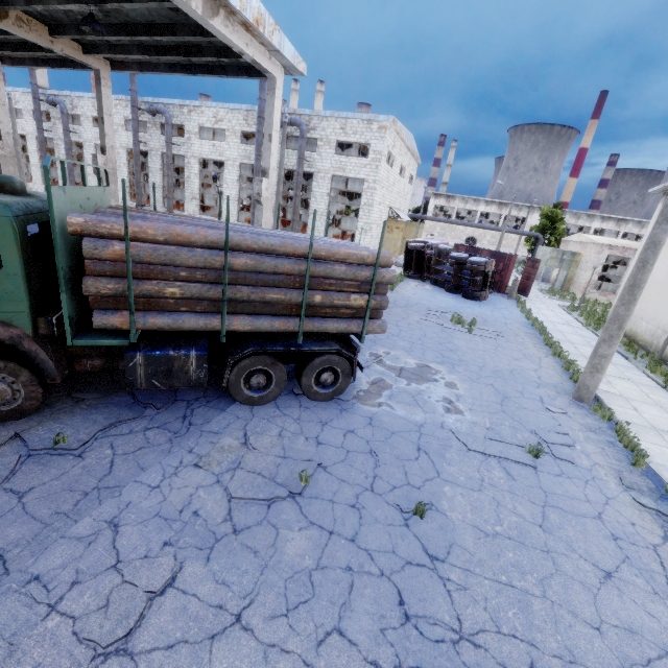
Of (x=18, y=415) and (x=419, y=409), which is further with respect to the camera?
(x=419, y=409)

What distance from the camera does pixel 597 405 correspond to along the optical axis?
383 inches

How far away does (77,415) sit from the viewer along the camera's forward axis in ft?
20.3

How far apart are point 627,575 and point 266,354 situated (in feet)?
22.5

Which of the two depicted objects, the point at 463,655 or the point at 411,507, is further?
the point at 411,507

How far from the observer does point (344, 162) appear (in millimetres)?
27031

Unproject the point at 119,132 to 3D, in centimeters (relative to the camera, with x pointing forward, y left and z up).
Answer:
(3362, 2159, 2033)

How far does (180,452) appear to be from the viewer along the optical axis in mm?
5785

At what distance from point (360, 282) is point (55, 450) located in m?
6.10

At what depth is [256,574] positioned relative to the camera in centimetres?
411

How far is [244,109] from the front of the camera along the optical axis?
28.3m

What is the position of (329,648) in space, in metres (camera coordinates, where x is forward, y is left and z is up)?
(3.53, 0.05, -3.32)

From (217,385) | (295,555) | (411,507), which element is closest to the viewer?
(295,555)

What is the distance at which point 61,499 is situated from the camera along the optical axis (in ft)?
15.2

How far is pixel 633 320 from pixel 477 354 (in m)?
12.8

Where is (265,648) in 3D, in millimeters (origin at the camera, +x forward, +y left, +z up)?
(3445, 705, -3246)

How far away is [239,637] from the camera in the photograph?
350 cm

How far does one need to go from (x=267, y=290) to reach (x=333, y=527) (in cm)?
410

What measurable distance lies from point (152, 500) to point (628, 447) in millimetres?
10203

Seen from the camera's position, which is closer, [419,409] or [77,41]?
[419,409]

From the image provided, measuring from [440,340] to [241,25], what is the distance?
453 inches

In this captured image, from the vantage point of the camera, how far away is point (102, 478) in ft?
16.6

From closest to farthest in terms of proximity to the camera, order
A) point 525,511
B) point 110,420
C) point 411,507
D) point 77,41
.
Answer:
point 411,507 < point 525,511 < point 110,420 < point 77,41
